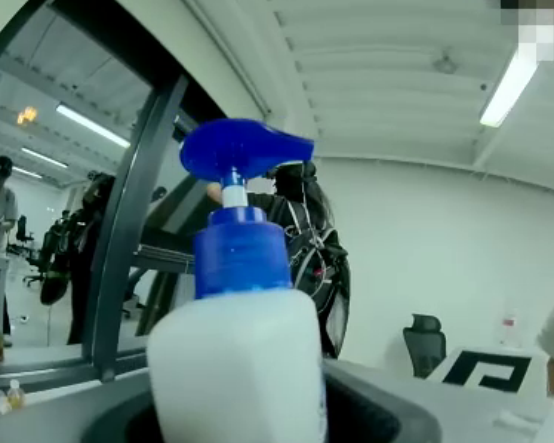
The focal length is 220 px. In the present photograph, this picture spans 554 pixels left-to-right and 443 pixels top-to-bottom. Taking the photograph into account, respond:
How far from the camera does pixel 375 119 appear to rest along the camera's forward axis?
230.9 centimetres

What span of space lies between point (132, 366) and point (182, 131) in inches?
57.57

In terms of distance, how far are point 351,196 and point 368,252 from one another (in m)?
0.701

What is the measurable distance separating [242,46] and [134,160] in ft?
3.685

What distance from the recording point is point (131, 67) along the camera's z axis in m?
1.068

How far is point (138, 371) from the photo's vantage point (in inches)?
40.13

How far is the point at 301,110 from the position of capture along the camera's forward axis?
7.294 feet

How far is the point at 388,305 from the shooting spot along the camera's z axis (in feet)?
7.158

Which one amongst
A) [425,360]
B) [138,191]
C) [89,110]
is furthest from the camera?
[89,110]

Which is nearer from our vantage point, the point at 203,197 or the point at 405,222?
the point at 203,197

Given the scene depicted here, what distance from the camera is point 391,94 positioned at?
1.922 metres

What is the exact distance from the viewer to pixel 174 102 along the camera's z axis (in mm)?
1144

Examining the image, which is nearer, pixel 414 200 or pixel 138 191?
pixel 138 191

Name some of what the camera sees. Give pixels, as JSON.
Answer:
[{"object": "soap dispenser", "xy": [242, 381]}]

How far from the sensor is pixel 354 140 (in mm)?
2719

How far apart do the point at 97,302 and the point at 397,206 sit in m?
2.840

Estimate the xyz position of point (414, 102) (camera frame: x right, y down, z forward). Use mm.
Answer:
(1338, -1176, 1930)

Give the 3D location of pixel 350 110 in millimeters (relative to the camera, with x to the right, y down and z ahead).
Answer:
(795, -1205, 2290)
